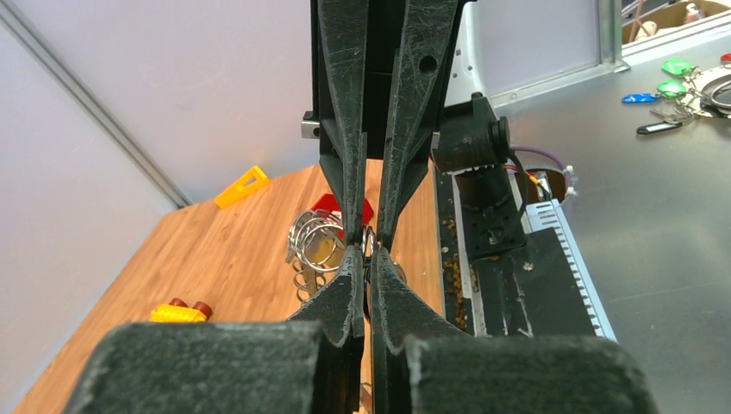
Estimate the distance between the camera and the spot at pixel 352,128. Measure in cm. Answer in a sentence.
Measured from the camera, the spot at pixel 352,128 is 15.4 centimetres away.
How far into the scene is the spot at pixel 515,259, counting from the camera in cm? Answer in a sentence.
The z-distance from the camera to the spot at pixel 515,259 is 41.9 centimetres.
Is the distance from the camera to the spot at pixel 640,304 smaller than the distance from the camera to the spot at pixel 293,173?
Yes
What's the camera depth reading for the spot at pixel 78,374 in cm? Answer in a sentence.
In this image, the depth of the spot at pixel 78,374 is roughly 58.8 centimetres.
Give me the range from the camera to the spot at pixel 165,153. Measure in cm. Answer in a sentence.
From the lens, the spot at pixel 165,153 is about 90.2 centimetres away.
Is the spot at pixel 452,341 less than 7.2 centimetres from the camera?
Yes
